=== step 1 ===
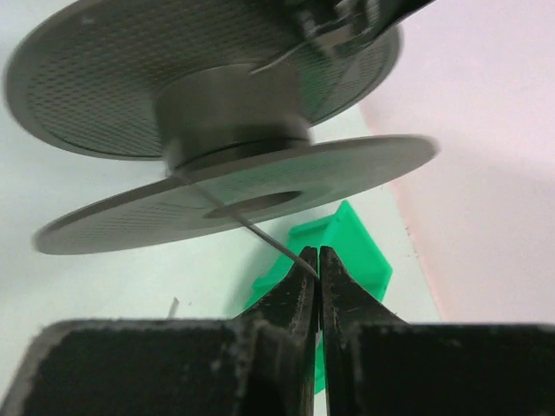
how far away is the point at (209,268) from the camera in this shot 38.6 centimetres
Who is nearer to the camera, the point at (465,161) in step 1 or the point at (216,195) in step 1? the point at (216,195) in step 1
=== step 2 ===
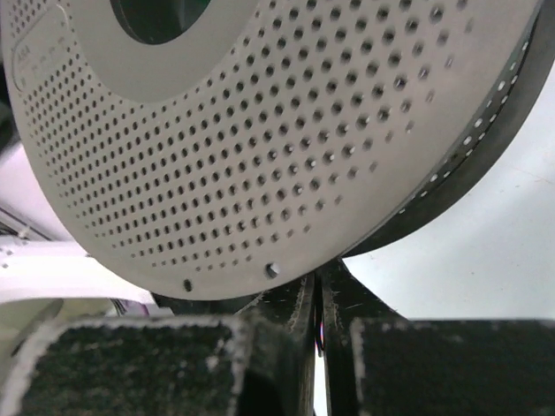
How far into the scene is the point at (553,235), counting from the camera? 30.3 centimetres
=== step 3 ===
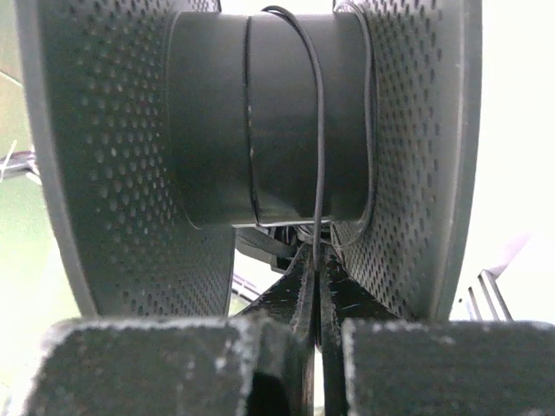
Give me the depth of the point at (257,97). 12.3 centimetres
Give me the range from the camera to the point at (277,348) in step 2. 4.0 centimetres
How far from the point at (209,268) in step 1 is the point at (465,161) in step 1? 47.7 centimetres
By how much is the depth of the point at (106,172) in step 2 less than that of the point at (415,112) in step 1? 52.9 centimetres
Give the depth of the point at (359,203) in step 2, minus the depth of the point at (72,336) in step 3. 3.6 centimetres
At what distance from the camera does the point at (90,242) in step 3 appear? 8.3 centimetres
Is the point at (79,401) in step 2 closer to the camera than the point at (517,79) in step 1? yep
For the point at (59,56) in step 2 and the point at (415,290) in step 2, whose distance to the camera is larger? the point at (415,290) in step 2
